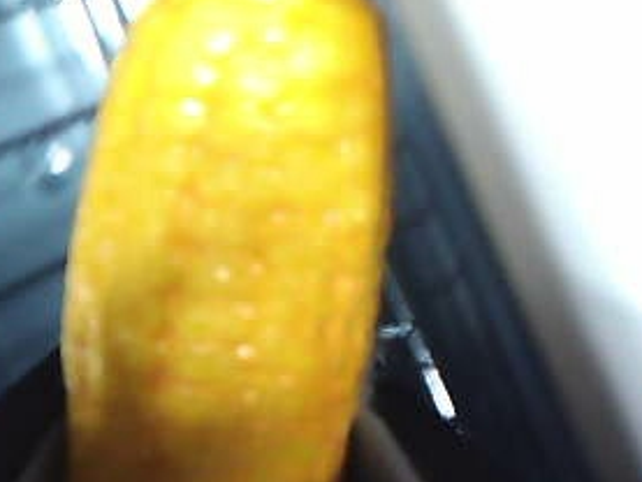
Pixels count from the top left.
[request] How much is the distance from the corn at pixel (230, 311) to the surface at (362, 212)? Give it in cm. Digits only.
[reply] 1.6
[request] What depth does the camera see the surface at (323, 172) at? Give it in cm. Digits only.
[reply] 9.8
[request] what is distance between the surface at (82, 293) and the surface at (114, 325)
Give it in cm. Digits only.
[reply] 0.5
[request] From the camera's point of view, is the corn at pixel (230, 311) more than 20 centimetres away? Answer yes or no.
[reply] no
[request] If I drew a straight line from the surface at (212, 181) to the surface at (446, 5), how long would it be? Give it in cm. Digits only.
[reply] 2.6
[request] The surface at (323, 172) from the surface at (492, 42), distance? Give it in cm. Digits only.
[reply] 2.1
